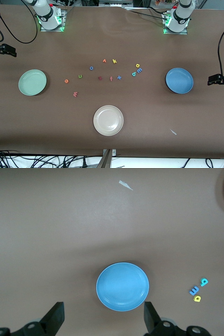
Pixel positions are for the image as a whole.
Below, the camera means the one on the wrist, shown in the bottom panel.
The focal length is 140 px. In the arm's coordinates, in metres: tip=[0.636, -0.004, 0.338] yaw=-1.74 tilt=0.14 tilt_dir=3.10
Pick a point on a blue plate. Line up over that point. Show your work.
Blue plate: pixel (122, 286)
Where the gripper would land: (108, 249)
Offset right in the image ~ 0.052 m
Offset up in the image ~ -0.147 m
Image right, in the arm's axes = (cos(yaw), sin(yaw)) = (cos(-1.74), sin(-1.74)) = (-0.168, -0.986)
Image up, in the arm's axes = (-sin(yaw), cos(yaw)) = (0.986, -0.168)
Move = offset right * image right + offset up * image up = 0.052 * (-0.168, -0.986) + (-0.147) * (0.986, -0.168) = (-0.154, -0.027) m
Target = tip + move = (0.636, -0.004) + (-0.154, -0.027) = (0.482, -0.031) m
Length of the move = sqrt((-0.154)**2 + (-0.027)**2) = 0.156 m
Already lined up (within 0.02 m)? 0.156 >= 0.02, so no
